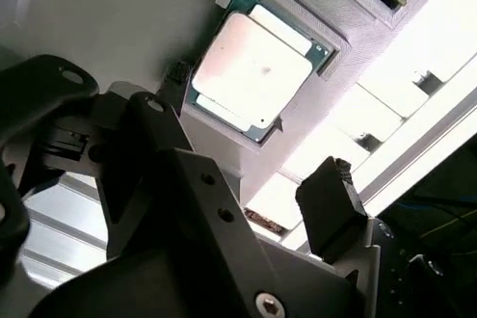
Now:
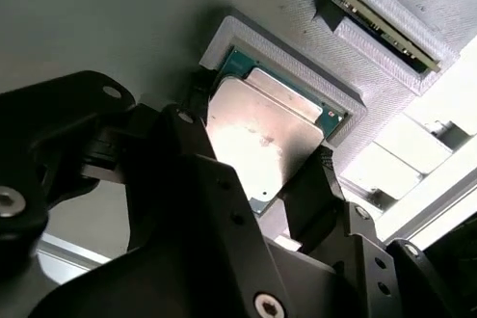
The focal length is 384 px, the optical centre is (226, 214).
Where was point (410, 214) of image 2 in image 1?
[391, 157]
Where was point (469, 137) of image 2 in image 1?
[442, 83]
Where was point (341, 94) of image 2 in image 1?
[328, 31]
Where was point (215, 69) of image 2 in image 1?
[226, 7]
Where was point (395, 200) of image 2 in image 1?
[381, 143]
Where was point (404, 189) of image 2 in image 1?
[387, 132]
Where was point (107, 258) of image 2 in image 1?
hidden
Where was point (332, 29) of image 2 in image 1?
out of view
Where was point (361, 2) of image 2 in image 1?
out of view
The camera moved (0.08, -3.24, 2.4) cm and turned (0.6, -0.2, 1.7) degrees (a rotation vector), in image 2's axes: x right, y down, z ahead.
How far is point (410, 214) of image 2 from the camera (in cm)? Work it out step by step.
In image 1: (391, 157)
Lens distortion: small
With the camera's turn undone = (391, 157) rotated by (-0.6, 0.2, -1.7) degrees = (391, 156)
Disparity in y = 156 - 214 = -58 px
Pixels from centre = 156 - 214 = -58 px
Depth = (focal length · move down - pixels from centre · move ahead) / disparity = (384 · (-3.24) - (-58) · 2.4) / (-58) = (-1244.16 - (-139.2)) / (-58) = -1104.96 / (-58) = 19.1 cm
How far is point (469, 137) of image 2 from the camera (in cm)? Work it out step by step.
In image 1: (442, 83)
Lens distortion: small
With the camera's turn undone = (442, 83) rotated by (-0.6, 0.2, -1.7) degrees = (439, 81)
Disparity in y = 81 - 137 = -56 px
Pixels from centre = 81 - 214 = -133 px
Depth = (focal length · move down - pixels from centre · move ahead) / disparity = (384 · (-3.24) - (-133) · 2.4) / (-56) = (-1244.16 - (-319.2)) / (-56) = -924.96 / (-56) = 16.5 cm
